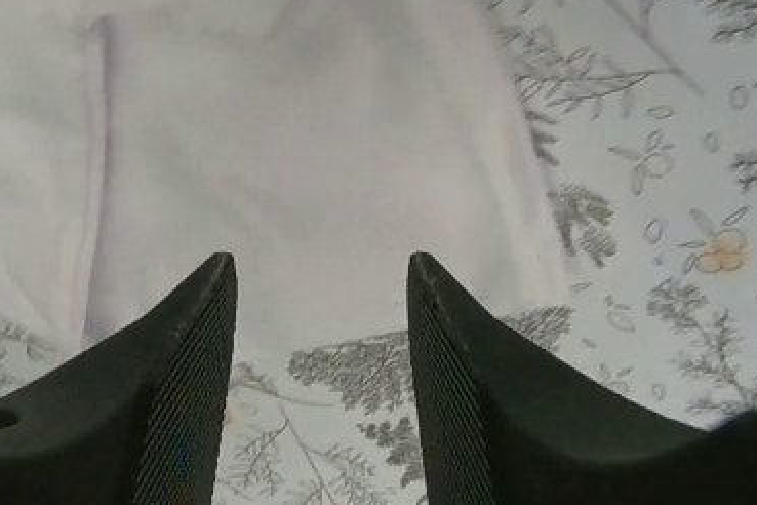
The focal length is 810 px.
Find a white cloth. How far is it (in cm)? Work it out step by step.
Pixel: (355, 140)
Edge pixels: (106, 164), (502, 65)
Span in the image = √((502 - 106)² + (164 - 65)²) = 408 px
Physical span ≈ 13.3 cm
Distance = focal length × physical span / span in the image = 810 × 13.3 / 408 = 26.4 cm
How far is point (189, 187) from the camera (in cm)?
26.9
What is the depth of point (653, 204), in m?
0.245
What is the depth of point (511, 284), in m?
0.270
